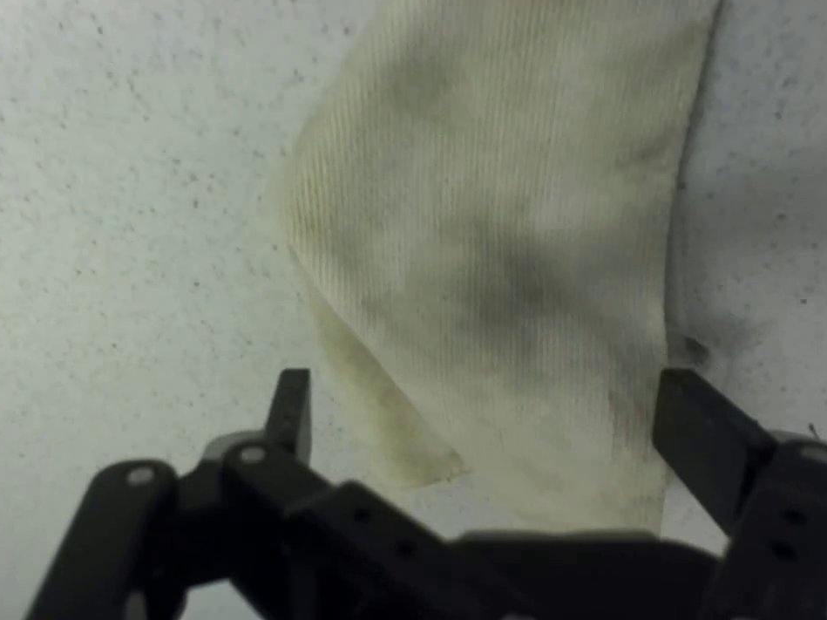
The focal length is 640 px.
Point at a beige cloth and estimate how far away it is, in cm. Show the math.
Position in the image: (510, 220)
Edge pixels: (281, 221), (666, 265)
Size in pixels = sqrt((666 - 281)**2 + (265 - 221)**2) = 388 px
Actual size ~ 13.6 cm
Depth = focal length * actual size / size in pixels = 640 * 13.6 / 388 = 22.4 cm
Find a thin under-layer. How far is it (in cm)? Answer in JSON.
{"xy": [397, 420], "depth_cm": 27.8}
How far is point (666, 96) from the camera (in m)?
0.20
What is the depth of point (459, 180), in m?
0.22
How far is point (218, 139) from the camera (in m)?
0.22
